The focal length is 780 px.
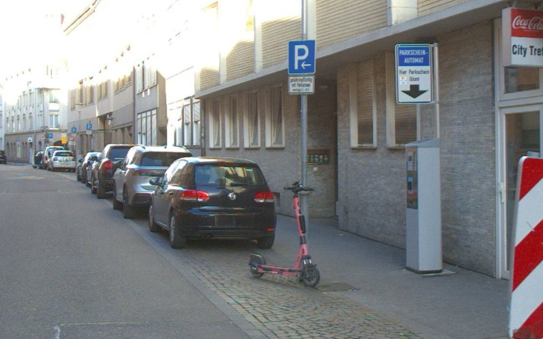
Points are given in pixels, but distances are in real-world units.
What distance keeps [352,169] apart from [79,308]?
805 centimetres

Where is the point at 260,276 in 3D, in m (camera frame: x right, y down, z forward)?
(-0.14, 1.32, 10.19)

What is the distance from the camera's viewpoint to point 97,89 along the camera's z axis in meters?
59.9

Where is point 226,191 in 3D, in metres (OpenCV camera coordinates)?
(-0.72, 0.33, 12.51)

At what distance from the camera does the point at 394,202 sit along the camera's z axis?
1281 centimetres

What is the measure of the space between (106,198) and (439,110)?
16.5m

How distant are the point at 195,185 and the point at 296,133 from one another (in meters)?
5.90

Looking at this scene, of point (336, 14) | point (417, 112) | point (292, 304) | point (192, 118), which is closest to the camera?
point (292, 304)

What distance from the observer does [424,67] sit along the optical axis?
10.3 metres

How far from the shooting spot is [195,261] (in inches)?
449

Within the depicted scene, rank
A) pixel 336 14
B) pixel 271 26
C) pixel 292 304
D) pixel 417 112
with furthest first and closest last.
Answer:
pixel 271 26
pixel 336 14
pixel 417 112
pixel 292 304

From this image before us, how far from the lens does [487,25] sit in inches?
386

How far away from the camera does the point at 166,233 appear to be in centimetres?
1512

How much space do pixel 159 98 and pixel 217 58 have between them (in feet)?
37.0

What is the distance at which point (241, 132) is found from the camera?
72.2 feet

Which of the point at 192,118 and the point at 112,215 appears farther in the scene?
the point at 192,118

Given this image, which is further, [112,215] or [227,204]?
[112,215]

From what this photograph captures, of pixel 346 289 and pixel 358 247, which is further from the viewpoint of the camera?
pixel 358 247

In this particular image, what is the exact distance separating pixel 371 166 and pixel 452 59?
11.7ft

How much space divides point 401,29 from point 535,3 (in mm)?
2437

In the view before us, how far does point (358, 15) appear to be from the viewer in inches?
523

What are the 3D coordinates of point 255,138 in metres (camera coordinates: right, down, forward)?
(-0.46, -0.81, 21.47)

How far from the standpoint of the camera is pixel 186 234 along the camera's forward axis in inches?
499
